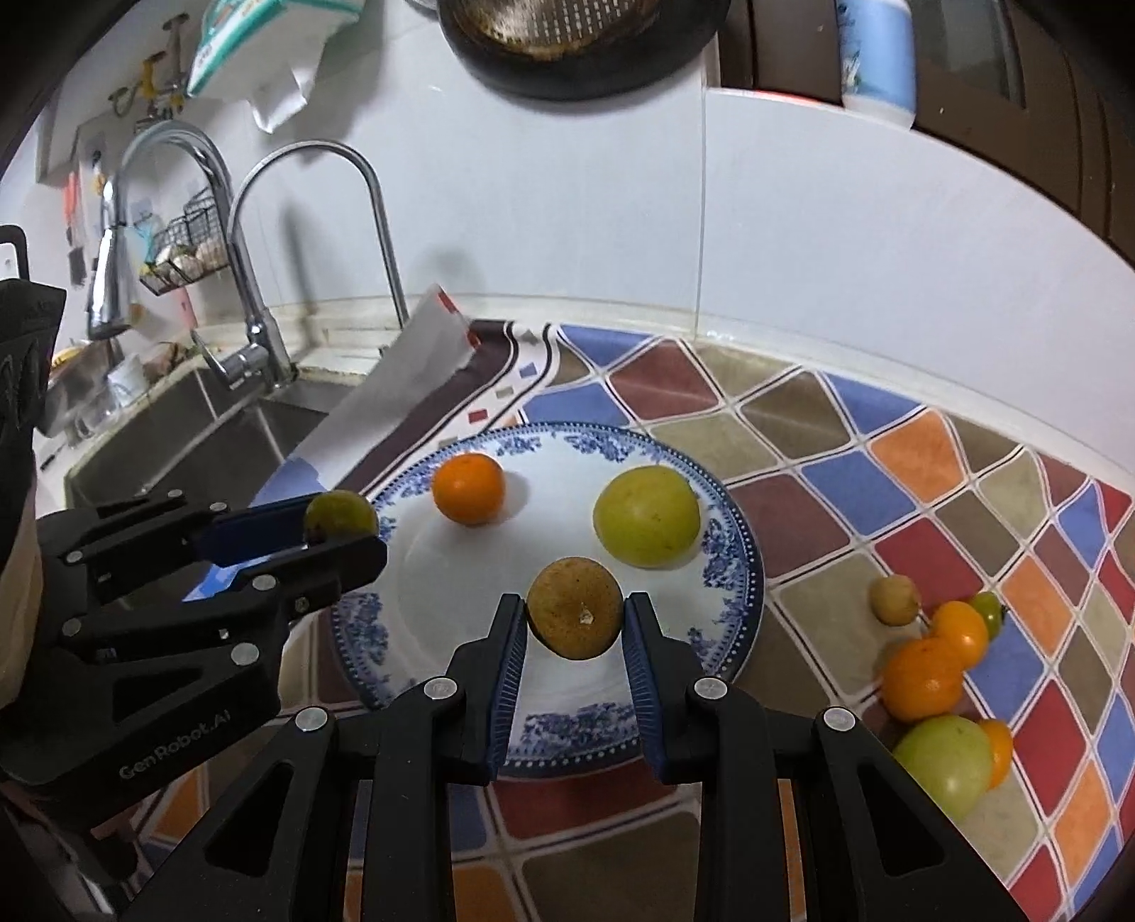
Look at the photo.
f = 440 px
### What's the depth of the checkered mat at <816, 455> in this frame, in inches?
I'd say 11.0 inches.

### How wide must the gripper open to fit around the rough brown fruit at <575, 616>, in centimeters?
That'd be about 2.6 centimeters.

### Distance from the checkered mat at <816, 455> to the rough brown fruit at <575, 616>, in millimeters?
Close to 249 millimeters.

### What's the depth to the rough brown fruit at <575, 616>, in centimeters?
10.8 centimeters, roughly.

